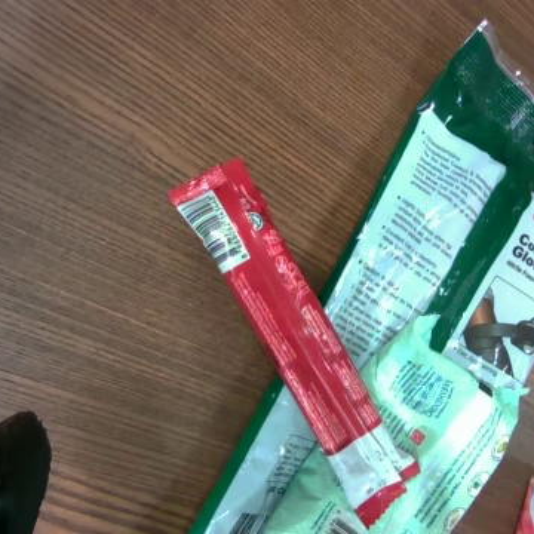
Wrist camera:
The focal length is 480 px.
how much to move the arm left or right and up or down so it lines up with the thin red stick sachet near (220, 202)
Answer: 31mm left; 12mm up
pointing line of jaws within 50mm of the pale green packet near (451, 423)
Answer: No
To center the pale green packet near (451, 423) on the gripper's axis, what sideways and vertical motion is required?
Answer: 65mm right; 76mm down
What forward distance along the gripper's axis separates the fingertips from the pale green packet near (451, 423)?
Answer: 83mm
